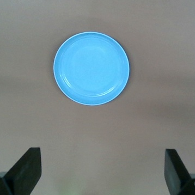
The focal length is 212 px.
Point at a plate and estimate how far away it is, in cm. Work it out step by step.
Position in the image: (91, 68)
Endpoints: (53, 68), (129, 68)
Apparent size = 129 - 53 = 76 px
Physical size ~ 20.1 cm
Depth = focal length * physical size / apparent size = 212 * 20.1 / 76 = 56.1 cm
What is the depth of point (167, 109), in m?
0.61
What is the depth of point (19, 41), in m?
0.55
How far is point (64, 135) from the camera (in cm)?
62.5
